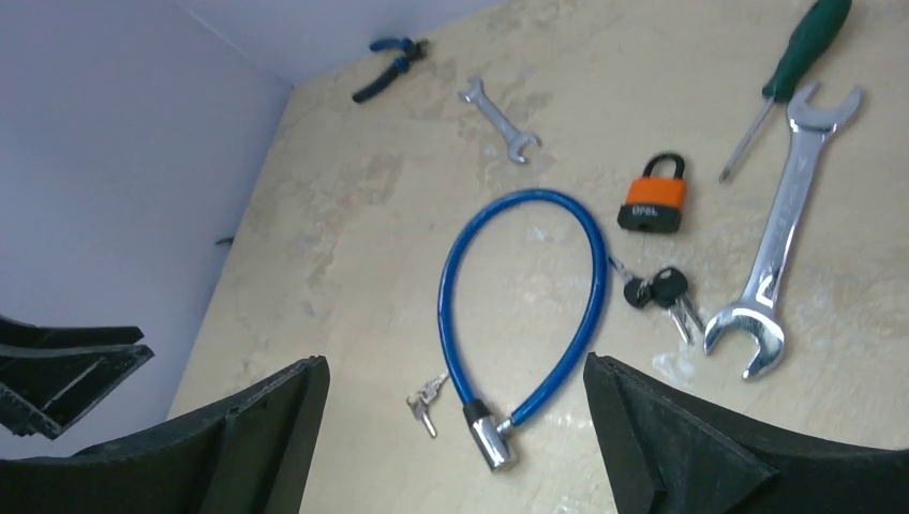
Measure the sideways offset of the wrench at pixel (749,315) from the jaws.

198 millimeters to the right

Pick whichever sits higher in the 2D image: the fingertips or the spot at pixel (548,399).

the fingertips

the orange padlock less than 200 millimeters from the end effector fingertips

nope

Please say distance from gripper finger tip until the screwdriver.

382 millimeters

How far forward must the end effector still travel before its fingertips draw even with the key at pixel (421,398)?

136 millimeters

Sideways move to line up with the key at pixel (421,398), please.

38 millimeters to the left

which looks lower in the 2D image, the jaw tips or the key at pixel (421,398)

the key at pixel (421,398)

